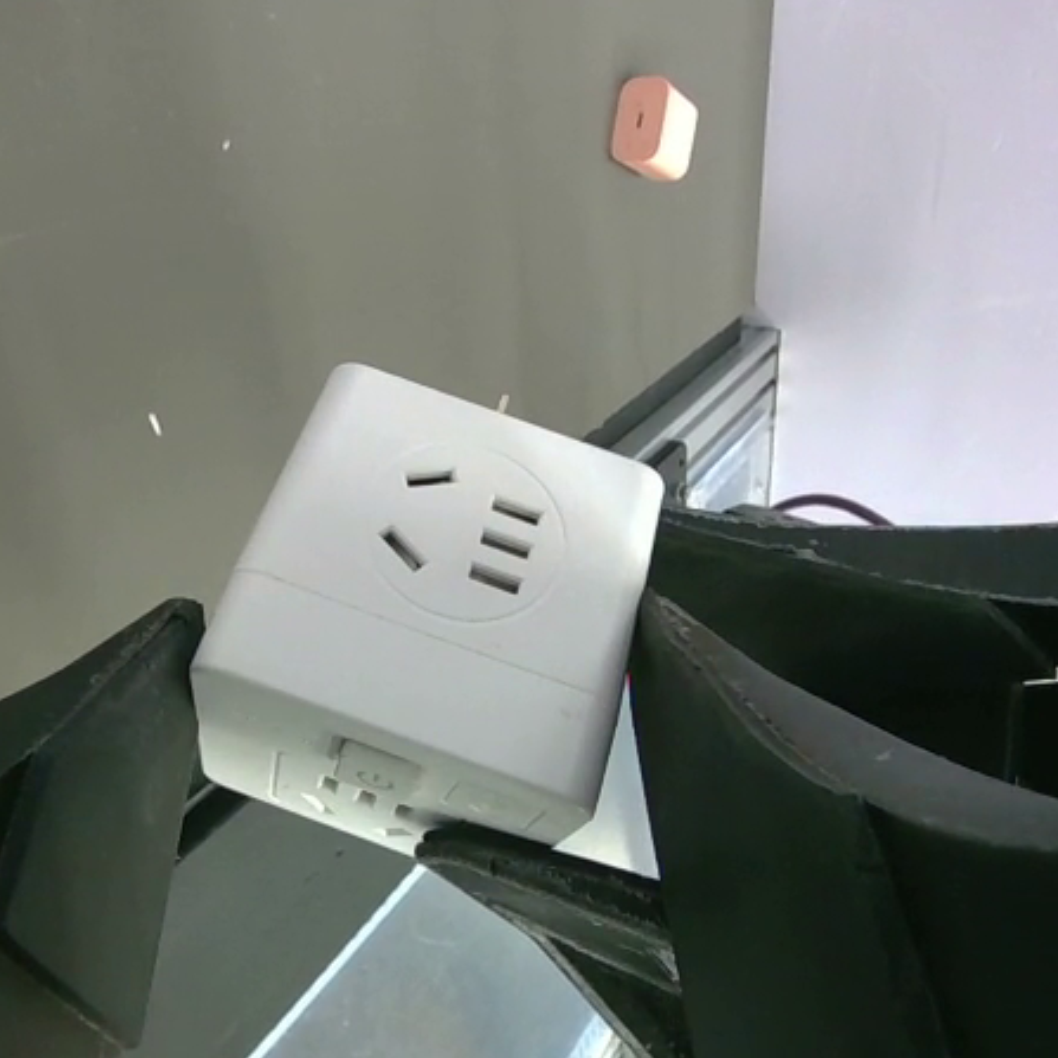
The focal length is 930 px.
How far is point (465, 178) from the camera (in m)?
0.389
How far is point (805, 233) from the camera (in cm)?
72.2
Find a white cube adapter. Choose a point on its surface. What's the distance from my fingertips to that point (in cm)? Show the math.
Where the fingertips would meet: pixel (413, 620), depth ~ 14.9 cm
White cube adapter: pixel (413, 654), depth ~ 12.7 cm
Forward = object depth - fingertip depth = 12.7 - 14.9 = -2.2 cm
Right of the fingertips ~ 0.0 cm
Down from the fingertips ~ 0.2 cm
Straight-line distance = sqrt(forward**2 + right**2 + down**2) = sqrt((-2.2)**2 + 0.0**2 + 0.2**2) = 2.2 cm
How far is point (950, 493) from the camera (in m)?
0.743
